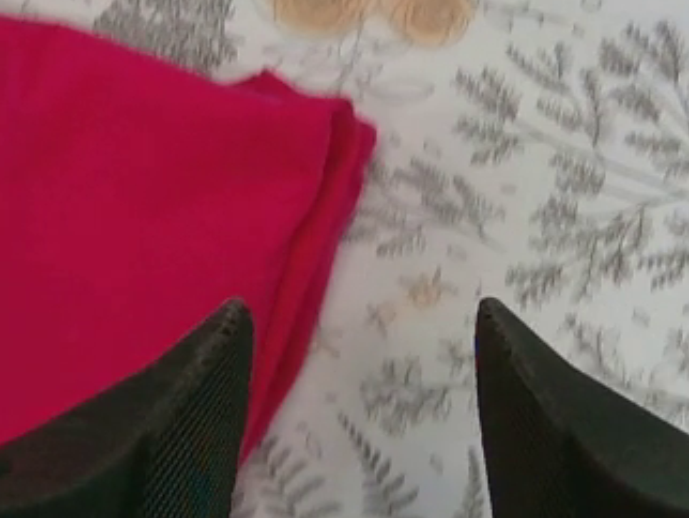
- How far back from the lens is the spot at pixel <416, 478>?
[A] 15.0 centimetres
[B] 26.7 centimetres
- B
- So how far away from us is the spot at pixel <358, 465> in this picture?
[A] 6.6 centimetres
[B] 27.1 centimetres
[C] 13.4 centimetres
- B
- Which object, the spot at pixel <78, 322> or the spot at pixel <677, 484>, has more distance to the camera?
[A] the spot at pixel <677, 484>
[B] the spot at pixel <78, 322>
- B
